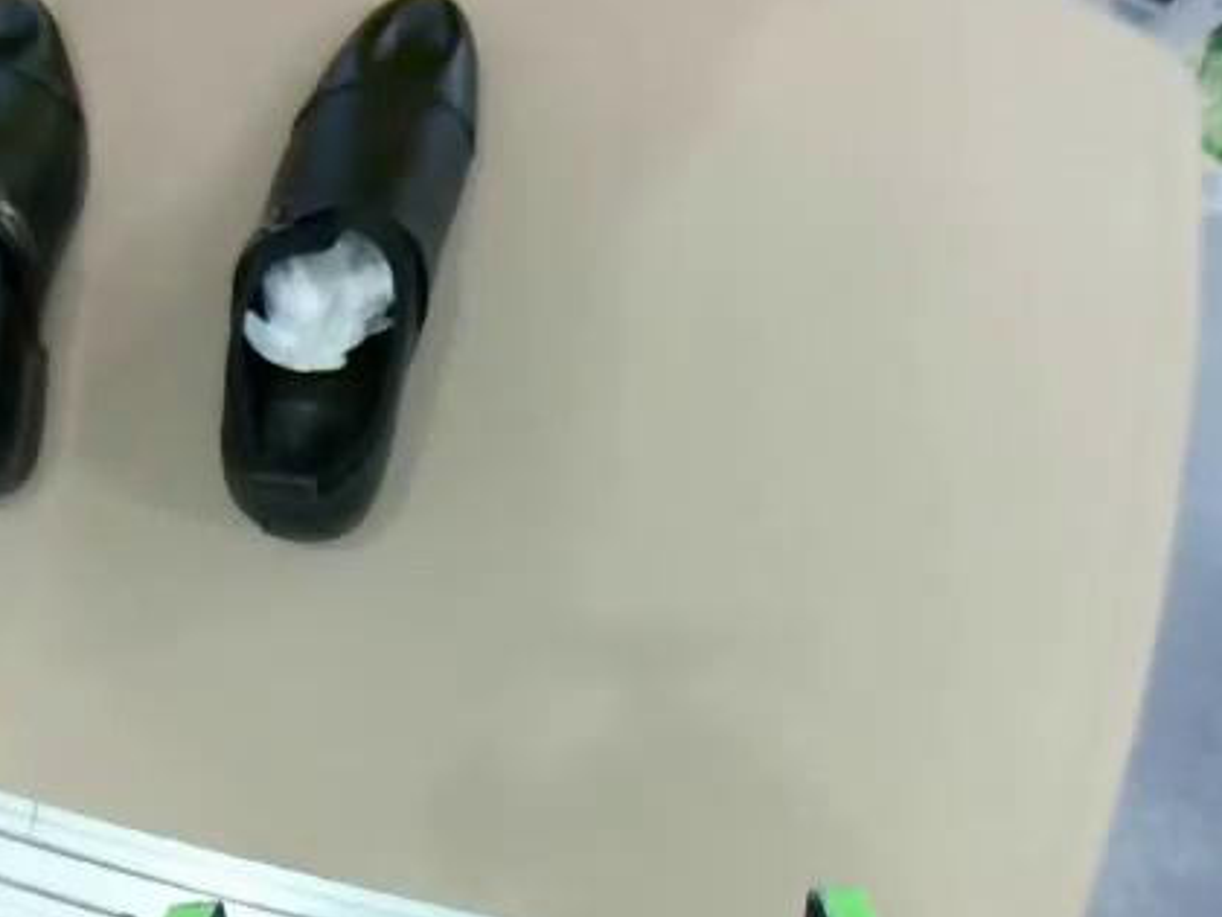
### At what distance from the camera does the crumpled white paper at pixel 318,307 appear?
roughly 42.1 cm

